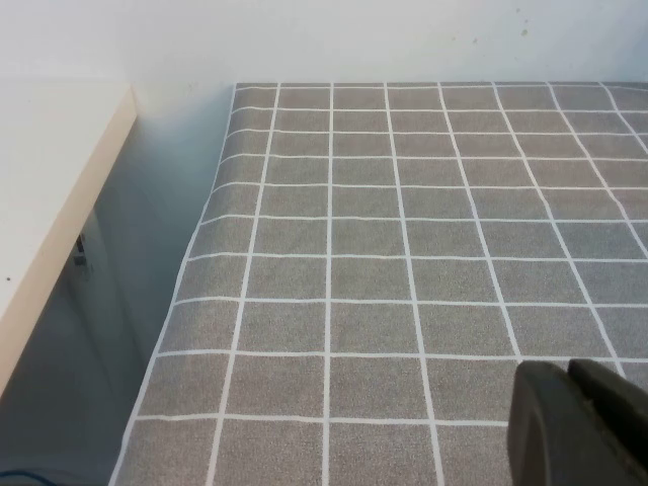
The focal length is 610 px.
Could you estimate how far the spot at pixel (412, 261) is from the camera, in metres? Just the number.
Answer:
0.373
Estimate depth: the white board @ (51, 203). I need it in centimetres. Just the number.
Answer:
42.0
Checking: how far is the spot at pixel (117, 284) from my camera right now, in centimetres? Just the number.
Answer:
67.5
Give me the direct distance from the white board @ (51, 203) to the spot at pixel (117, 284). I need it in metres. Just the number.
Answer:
0.267
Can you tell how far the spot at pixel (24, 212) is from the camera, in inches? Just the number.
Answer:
16.2
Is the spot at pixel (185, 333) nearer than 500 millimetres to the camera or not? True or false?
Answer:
True
